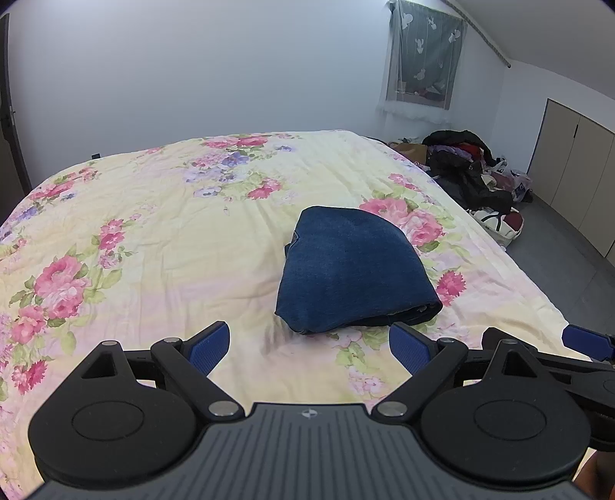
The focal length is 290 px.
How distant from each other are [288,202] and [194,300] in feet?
1.190

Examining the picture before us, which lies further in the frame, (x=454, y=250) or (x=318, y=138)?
(x=318, y=138)

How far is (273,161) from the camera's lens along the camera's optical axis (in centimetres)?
93.6

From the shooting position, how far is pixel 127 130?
5.986 feet

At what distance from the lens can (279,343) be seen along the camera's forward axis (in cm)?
42.9

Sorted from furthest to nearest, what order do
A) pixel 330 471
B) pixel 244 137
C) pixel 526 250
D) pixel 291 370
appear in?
pixel 526 250 > pixel 244 137 > pixel 291 370 > pixel 330 471

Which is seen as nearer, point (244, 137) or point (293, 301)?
point (293, 301)

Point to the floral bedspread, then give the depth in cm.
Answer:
(153, 230), 63.1 cm

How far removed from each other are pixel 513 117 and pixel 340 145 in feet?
9.315

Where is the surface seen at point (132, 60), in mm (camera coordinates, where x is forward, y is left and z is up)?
(1490, 1335, 1487)

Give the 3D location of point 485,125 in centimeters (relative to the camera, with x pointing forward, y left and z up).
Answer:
(268.4, -212.5, 155.9)

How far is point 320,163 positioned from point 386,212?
0.328 metres

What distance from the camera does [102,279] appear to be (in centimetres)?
49.7

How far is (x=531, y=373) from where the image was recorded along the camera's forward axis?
66 millimetres

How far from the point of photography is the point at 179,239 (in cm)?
60.9

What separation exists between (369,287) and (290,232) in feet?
0.794

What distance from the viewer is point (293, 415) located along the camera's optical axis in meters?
0.059

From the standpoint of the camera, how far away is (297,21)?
169.4cm
